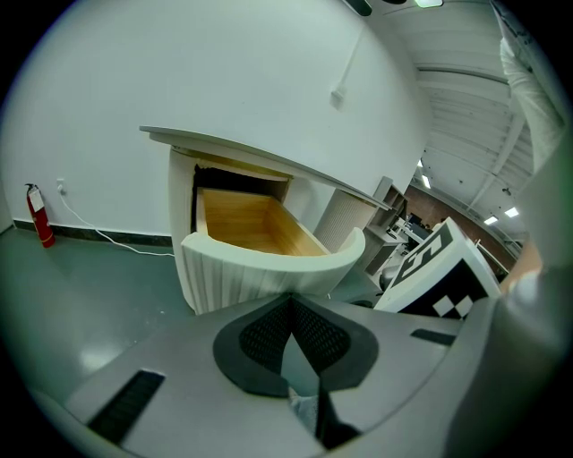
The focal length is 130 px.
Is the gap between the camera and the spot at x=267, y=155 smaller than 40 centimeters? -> yes
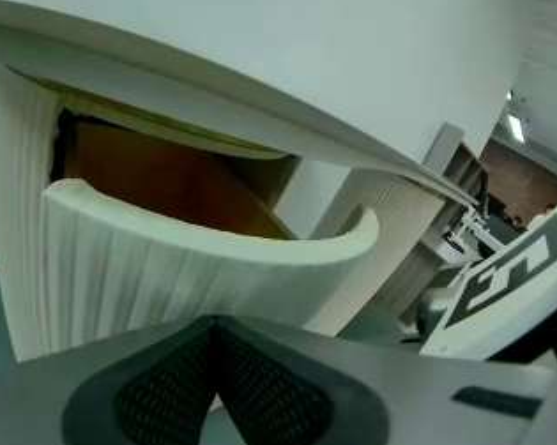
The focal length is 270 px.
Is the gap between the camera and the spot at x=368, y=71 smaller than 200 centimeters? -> yes
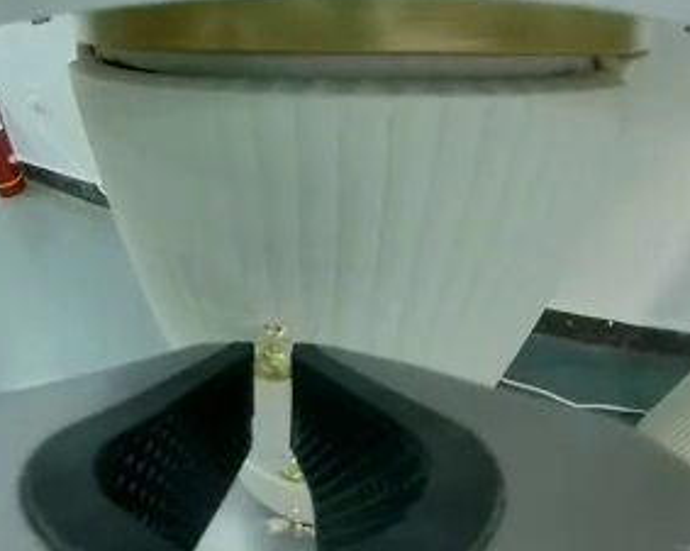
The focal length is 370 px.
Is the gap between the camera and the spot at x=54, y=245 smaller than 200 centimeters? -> yes
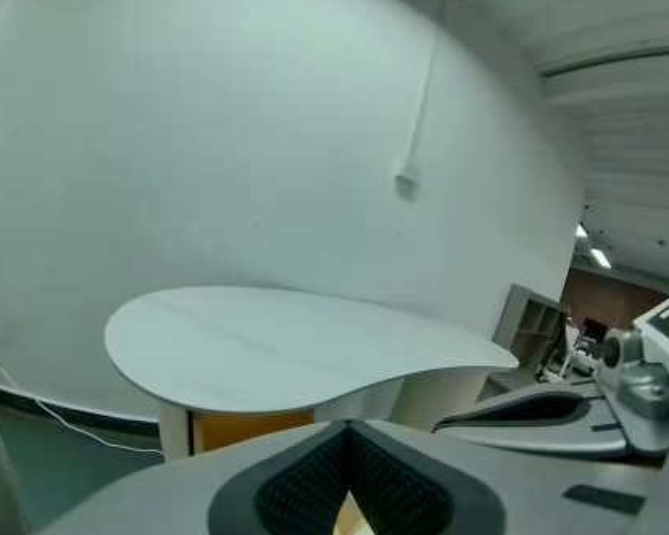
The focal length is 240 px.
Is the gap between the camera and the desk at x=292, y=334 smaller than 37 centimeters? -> no
